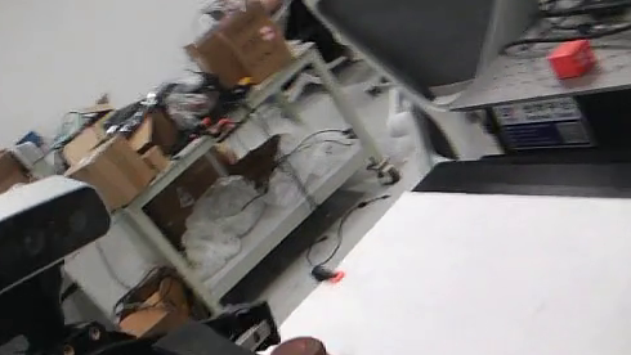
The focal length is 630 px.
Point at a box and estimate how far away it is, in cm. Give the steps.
Pixel: (247, 45)
Edge pixels: (213, 73), (277, 25)
Apparent size = sqrt((277 - 213)^2 + (73 - 25)^2) = 80 px
Physical size ≈ 27.6 cm
Distance = focal length * physical size / apparent size = 630 * 27.6 / 80 = 217.3 cm
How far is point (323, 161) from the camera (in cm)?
250.3
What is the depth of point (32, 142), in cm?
325.8
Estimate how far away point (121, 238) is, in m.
2.366
